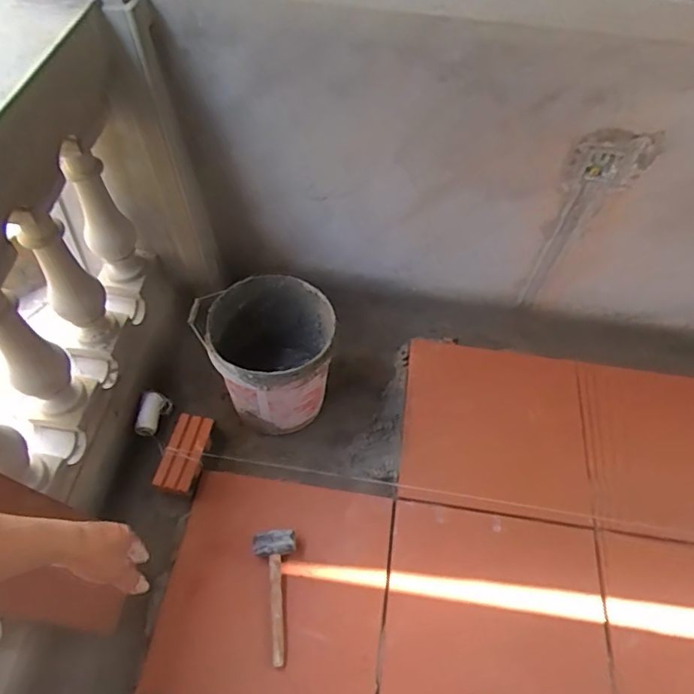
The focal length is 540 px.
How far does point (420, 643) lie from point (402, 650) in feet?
0.15

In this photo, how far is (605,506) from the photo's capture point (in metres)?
1.39

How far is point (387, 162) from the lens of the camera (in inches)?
54.01

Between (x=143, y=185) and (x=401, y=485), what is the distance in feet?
3.54

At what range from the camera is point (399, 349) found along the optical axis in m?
1.67

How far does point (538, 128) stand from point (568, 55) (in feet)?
0.52

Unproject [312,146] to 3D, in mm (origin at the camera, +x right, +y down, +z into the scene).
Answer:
(-90, -514, 1383)

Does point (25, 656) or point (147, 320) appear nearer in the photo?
point (25, 656)

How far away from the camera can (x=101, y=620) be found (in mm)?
1170

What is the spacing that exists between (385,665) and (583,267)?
113.9cm

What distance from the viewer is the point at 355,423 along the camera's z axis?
154.0cm

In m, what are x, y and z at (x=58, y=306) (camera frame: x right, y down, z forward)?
(-0.675, -0.094, 1.262)

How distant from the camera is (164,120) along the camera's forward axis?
4.465 feet

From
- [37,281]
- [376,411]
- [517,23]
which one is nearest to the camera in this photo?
[517,23]

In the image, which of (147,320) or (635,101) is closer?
(635,101)

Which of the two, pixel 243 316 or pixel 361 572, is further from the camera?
pixel 243 316

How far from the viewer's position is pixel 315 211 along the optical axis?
1.56 meters

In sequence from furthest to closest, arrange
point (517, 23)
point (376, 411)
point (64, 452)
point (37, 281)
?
point (37, 281) → point (376, 411) → point (64, 452) → point (517, 23)

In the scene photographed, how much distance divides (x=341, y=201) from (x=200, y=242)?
48.0 centimetres

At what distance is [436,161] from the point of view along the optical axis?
1.33 meters

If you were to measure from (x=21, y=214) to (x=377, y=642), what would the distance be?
3.843ft

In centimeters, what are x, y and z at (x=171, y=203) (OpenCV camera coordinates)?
(-51.1, -41.9, 157.0)

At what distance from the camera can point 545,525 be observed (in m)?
1.37
